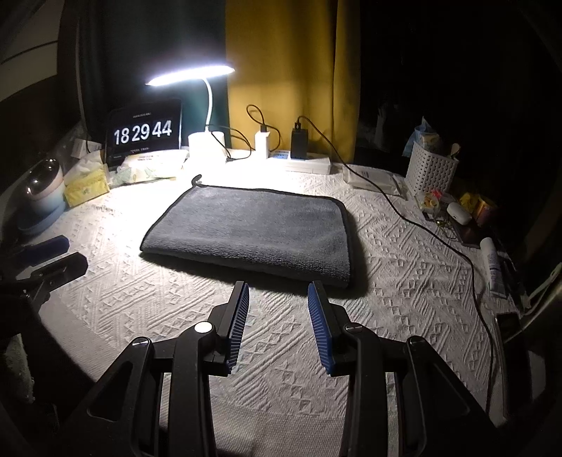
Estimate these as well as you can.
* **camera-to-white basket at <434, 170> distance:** 14.8 in
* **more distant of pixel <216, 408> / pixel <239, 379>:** pixel <239, 379>
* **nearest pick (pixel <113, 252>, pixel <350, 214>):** pixel <113, 252>
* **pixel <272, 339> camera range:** 7.8 in
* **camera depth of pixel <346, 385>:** 6.2 in
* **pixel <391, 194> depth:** 16.8 in
